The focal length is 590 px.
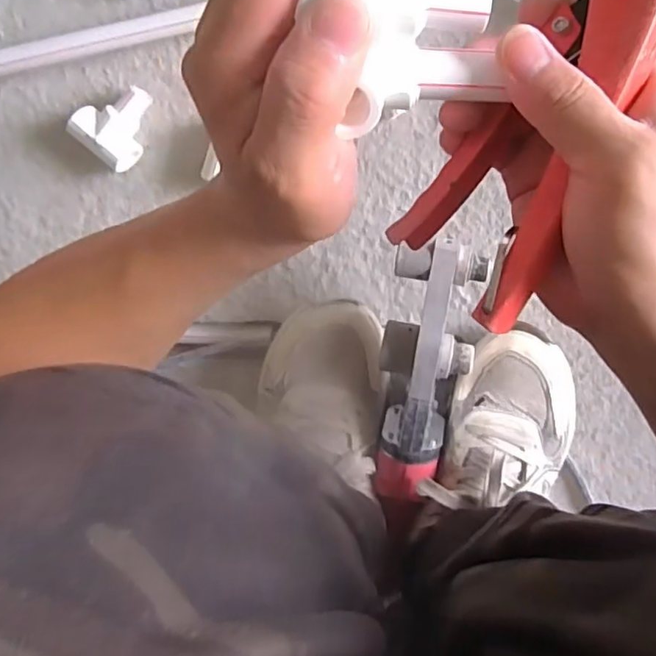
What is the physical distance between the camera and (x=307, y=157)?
7.72 inches

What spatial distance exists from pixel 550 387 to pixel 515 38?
359 millimetres

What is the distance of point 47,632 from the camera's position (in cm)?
13.2

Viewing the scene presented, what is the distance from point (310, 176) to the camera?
8.01 inches

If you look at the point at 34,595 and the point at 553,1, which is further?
the point at 553,1

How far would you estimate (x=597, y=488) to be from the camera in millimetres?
568

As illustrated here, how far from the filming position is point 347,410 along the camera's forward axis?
513mm

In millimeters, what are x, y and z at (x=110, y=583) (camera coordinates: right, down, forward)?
(-40, 49, 141)

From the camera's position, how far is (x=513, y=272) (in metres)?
0.221

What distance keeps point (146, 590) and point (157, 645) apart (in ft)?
0.034

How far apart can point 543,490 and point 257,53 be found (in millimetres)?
462

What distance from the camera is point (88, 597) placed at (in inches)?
5.43

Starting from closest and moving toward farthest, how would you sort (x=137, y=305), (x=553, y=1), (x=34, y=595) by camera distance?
(x=34, y=595)
(x=553, y=1)
(x=137, y=305)

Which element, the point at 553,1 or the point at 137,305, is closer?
the point at 553,1

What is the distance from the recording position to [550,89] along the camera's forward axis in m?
0.189

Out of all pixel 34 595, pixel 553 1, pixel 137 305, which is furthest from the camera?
pixel 137 305

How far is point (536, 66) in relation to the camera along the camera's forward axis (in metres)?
0.191

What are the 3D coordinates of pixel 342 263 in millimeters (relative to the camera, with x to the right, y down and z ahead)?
(18, -62, 541)

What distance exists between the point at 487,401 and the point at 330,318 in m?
0.149

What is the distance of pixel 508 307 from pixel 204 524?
5.05 inches

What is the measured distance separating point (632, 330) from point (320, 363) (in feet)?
1.049

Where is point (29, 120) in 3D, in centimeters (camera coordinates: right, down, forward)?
(-25.3, -18.9, 55.6)
